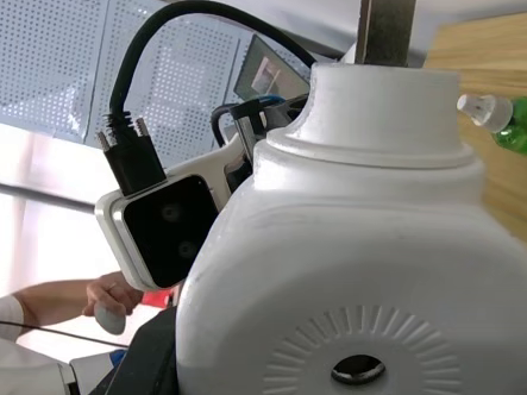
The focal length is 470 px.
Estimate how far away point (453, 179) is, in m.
0.066
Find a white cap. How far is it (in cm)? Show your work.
Location: (490, 112)
Edges: (483, 126), (485, 95)
Apparent size = √((485 - 483)² + (126 - 95)²) = 31 px
Physical size ≈ 2.5 cm
Distance = focal length × physical size / apparent size = 470 × 2.5 / 31 = 37.9 cm
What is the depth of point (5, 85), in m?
1.161
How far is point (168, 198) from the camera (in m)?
0.199
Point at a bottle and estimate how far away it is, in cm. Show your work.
Location: (520, 124)
Edges: (496, 142), (510, 100)
Apparent size = √((510 - 496)² + (142 - 100)²) = 44 px
Physical size ≈ 3.6 cm
Distance = focal length × physical size / apparent size = 470 × 3.6 / 44 = 38.5 cm
